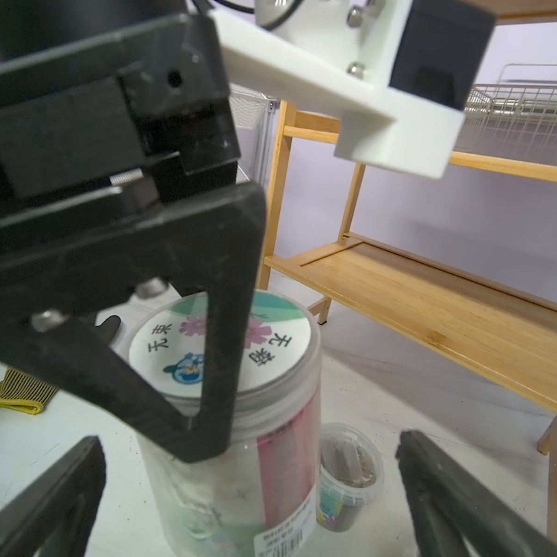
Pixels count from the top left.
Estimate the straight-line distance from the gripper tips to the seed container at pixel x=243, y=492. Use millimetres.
Close to 26 mm.
